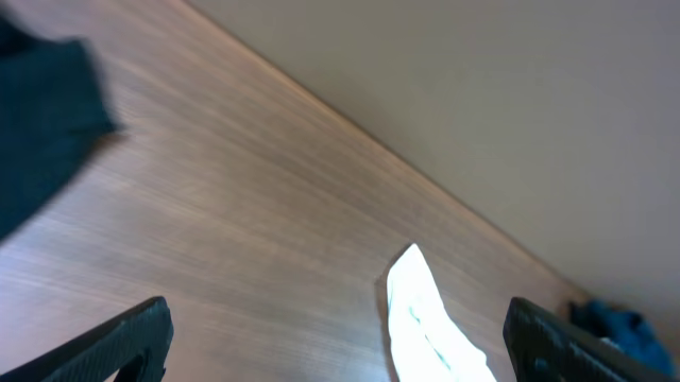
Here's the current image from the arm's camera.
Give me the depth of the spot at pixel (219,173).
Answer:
316 millimetres
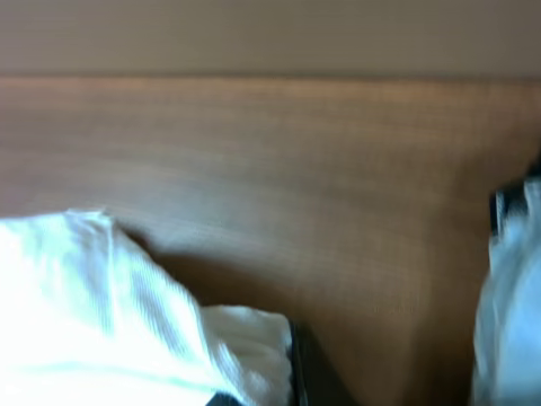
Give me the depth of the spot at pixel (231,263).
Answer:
269 millimetres
